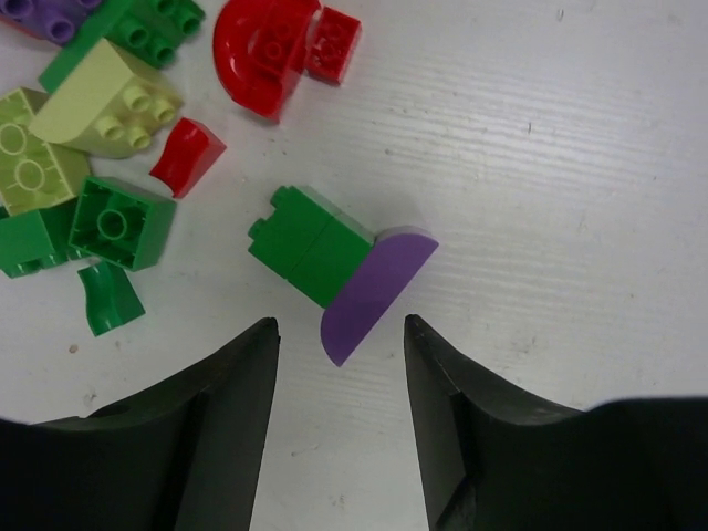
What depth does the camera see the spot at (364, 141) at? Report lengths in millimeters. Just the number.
189
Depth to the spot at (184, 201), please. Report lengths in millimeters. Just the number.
200
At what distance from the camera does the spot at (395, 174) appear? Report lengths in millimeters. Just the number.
190
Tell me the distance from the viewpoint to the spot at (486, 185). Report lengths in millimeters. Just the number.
188
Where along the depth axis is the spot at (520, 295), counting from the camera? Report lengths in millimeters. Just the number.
196
